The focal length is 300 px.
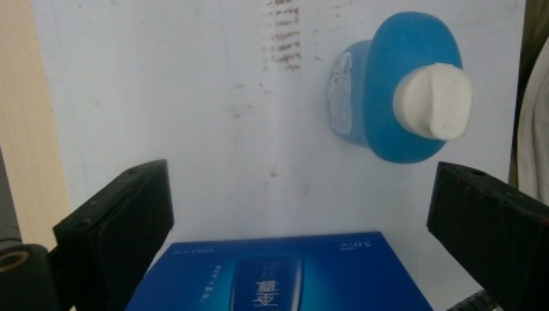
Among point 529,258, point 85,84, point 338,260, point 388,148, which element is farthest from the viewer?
point 85,84

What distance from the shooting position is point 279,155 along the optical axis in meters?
0.324

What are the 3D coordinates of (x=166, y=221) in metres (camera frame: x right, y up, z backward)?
(-0.034, -0.020, -0.092)

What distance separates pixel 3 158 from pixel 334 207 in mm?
380

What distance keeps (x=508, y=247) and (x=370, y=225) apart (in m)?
0.281

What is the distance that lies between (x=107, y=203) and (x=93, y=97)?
30.1cm

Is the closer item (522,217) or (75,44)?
(522,217)

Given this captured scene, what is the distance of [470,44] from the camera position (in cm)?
30.6

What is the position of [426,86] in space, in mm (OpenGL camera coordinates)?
(64, 29, -126)

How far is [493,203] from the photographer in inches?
2.86

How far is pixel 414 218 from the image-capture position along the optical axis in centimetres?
33.6

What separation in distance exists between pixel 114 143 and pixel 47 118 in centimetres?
7.9

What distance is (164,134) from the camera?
0.320 m

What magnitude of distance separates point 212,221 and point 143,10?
0.236 metres

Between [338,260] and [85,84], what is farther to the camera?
[85,84]

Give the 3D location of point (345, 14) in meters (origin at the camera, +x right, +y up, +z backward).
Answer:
(0.072, 0.142, -0.300)

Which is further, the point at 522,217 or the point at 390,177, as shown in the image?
the point at 390,177

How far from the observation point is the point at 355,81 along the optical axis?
0.606ft

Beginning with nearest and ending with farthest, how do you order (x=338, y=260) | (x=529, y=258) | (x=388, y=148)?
1. (x=529, y=258)
2. (x=388, y=148)
3. (x=338, y=260)

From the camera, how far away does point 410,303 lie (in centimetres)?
22.4

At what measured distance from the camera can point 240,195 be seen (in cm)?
33.3

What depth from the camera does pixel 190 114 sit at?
12.45 inches

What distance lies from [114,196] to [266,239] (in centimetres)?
28.3
